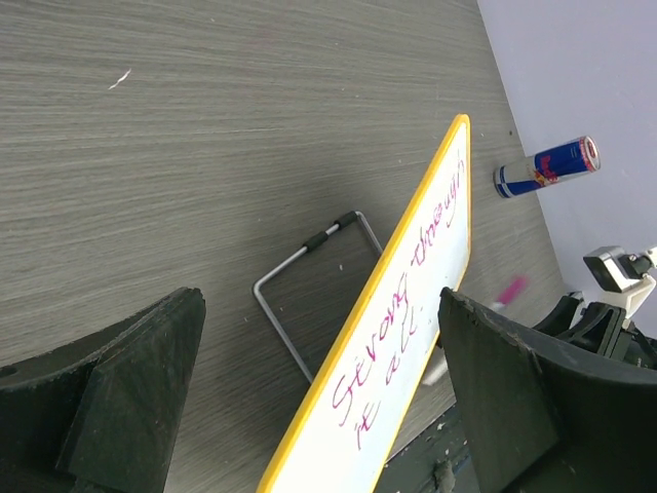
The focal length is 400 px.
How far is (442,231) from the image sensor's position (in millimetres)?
331

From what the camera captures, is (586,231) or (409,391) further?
(586,231)

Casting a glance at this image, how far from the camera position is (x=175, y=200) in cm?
30.2

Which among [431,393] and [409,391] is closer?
[409,391]

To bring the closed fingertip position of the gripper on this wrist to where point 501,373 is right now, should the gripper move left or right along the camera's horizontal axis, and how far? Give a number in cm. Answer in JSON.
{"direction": "right", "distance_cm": 4.5}

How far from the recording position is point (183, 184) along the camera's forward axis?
1.012 ft

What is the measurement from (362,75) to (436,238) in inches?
10.19

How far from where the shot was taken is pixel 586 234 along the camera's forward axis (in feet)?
2.336

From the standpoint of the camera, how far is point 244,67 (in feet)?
1.214

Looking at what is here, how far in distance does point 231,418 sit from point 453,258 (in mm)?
244

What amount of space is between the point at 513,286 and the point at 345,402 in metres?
0.459

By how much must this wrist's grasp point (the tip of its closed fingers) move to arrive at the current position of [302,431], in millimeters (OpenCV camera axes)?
(-10, 73, 51)

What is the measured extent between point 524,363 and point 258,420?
0.861 feet

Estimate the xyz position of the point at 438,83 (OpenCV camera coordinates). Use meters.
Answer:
(0.161, -0.243, 0.591)

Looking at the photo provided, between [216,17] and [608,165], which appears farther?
[608,165]

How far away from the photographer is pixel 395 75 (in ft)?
1.715

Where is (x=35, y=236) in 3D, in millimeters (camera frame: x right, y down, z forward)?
(-178, -7, 242)

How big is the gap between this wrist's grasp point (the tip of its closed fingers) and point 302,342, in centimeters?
20.8

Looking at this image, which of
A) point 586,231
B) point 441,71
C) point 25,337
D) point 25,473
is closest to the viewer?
point 25,473

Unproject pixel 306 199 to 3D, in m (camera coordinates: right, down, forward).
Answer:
(-0.022, -0.046, 0.383)

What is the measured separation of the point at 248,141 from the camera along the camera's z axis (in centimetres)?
35.6

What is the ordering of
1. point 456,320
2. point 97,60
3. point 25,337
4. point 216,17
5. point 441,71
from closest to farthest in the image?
point 456,320 < point 25,337 < point 97,60 < point 216,17 < point 441,71

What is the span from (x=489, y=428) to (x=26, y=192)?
0.912 ft

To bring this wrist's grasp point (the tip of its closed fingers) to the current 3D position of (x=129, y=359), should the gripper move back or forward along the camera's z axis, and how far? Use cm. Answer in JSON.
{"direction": "back", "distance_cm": 5.7}

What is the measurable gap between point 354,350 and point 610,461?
0.572ft

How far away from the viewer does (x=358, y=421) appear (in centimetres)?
27.2

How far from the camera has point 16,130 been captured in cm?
24.7
